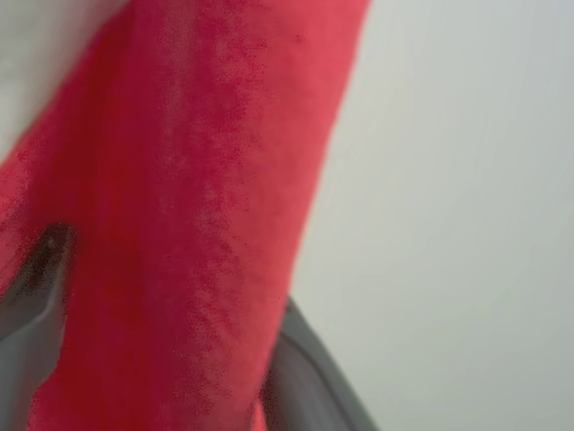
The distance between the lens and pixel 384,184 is 581 mm.
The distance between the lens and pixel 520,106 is 523 mm.
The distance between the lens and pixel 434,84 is 538 mm.
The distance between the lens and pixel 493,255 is 567 mm.
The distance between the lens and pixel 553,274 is 555 mm.
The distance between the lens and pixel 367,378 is 654 mm.
